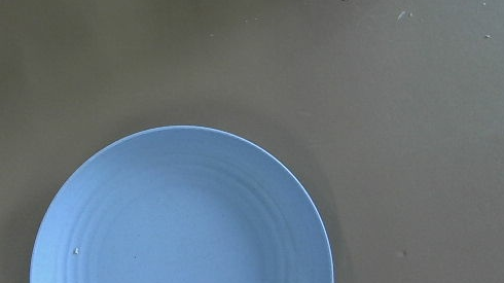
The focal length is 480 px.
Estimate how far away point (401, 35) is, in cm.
40.6
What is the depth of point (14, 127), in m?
0.390
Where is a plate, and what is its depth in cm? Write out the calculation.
Position in the image: (182, 242)
Edges: (36, 239), (327, 239)
Apparent size = 327 - 36 = 291 px
Physical size: about 21.8 cm
Distance = focal length * physical size / apparent size = 480 * 21.8 / 291 = 36.0 cm
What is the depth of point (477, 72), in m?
0.404
